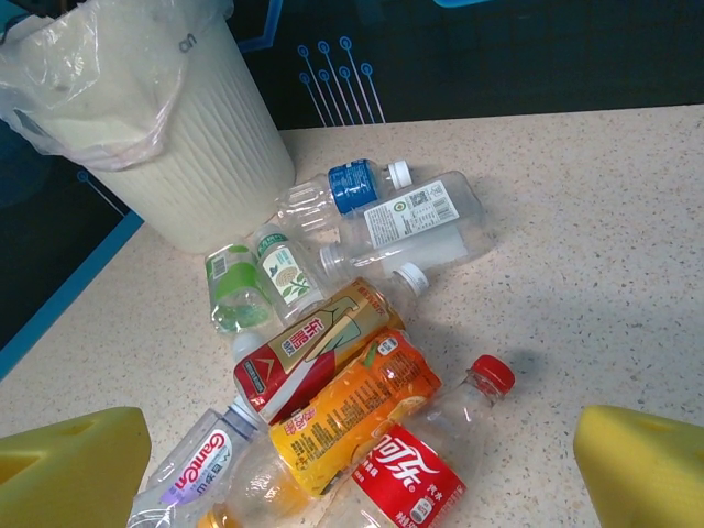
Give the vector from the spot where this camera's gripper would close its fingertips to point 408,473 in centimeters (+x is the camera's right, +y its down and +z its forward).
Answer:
(3.2, 8.9, 16.5)

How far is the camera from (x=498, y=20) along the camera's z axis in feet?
1.530

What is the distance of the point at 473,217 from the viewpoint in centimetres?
39.0

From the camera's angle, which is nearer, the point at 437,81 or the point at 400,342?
the point at 400,342

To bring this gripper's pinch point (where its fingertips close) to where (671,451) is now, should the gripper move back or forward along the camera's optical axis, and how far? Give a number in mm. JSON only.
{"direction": "back", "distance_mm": 24}

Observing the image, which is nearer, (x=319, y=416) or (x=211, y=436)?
(x=319, y=416)

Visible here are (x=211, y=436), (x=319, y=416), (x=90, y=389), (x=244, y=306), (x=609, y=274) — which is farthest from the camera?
(x=90, y=389)

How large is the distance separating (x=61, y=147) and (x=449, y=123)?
0.466 meters

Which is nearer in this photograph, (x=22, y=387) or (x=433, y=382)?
(x=433, y=382)

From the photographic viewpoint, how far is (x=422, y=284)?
0.381m

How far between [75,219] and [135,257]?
0.160m

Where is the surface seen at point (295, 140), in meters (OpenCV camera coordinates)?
(-0.096, -0.212, 0.712)

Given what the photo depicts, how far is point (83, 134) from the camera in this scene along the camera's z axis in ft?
1.446

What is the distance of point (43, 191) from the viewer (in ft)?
2.212

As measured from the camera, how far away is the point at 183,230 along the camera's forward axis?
1.833 ft

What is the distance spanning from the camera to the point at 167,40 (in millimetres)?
409

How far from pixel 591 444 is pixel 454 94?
0.545m

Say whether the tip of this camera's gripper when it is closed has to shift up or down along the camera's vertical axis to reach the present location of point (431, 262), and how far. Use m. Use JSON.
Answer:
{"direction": "up", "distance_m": 0.040}

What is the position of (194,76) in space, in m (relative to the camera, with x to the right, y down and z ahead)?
(-0.165, -0.199, 0.443)

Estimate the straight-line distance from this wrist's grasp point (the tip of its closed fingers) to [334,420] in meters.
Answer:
0.222

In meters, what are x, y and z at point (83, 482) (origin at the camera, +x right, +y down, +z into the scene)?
(-0.046, 0.036, 0.072)

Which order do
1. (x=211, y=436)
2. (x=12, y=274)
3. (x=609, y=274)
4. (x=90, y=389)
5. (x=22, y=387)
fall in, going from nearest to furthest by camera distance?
1. (x=211, y=436)
2. (x=609, y=274)
3. (x=90, y=389)
4. (x=22, y=387)
5. (x=12, y=274)

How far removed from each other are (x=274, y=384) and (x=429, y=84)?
43.5cm

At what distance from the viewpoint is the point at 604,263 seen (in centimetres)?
36.8

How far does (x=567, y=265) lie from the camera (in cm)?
38.0

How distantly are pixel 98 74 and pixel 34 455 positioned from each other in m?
0.423

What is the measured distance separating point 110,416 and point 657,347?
1.158 ft
